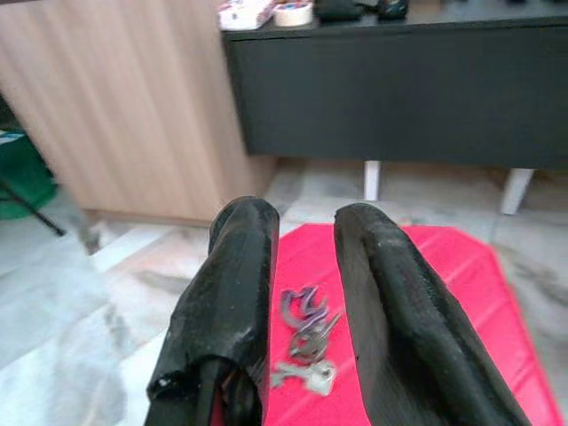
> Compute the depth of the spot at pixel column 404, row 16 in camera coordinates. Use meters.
Around 0.793 meters
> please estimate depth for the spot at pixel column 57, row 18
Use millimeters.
Around 756 millimeters
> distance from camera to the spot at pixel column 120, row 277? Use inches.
Around 39.9 inches
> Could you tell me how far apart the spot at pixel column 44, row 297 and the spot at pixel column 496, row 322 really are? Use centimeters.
Around 109.1 centimeters
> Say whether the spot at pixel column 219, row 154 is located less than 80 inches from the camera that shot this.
Yes
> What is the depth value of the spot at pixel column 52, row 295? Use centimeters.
Around 99.5 centimeters
